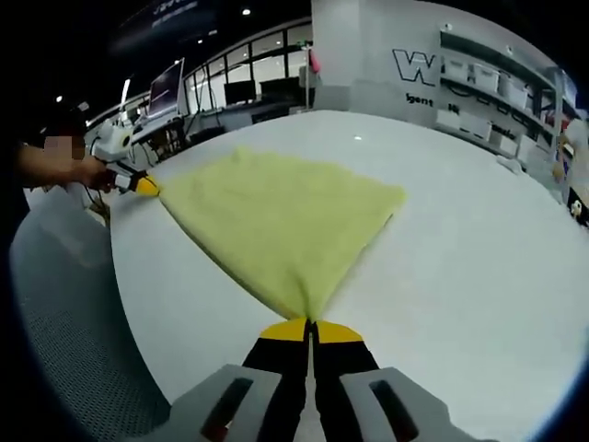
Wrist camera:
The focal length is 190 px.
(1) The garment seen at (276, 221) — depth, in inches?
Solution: I'd estimate 7.8 in.
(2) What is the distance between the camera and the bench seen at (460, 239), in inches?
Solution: Estimated at 6.7 in.
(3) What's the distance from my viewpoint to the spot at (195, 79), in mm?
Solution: The depth is 4013 mm.
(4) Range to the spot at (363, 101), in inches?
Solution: The camera is 80.3 in from the spot at (363, 101).
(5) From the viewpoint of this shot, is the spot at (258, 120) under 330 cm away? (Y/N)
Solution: Y
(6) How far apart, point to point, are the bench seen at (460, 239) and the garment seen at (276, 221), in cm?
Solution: Approximately 20.9 cm.
